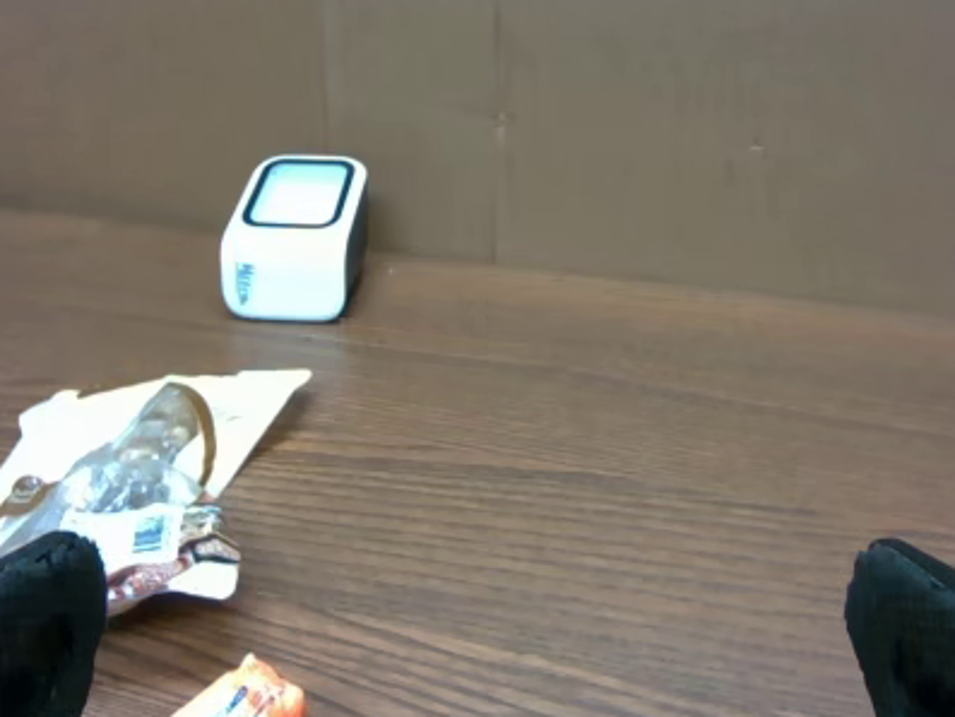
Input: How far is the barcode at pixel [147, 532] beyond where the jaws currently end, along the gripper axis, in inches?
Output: Projected onto the approach axis, the distance from the fingertips to the barcode at pixel [147, 532] comes to 6.7 inches.
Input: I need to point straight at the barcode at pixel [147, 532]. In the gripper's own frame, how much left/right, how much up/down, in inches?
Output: To center the barcode at pixel [147, 532] on the tool axis, the gripper moves 5.3 inches to the left and 5.8 inches down.
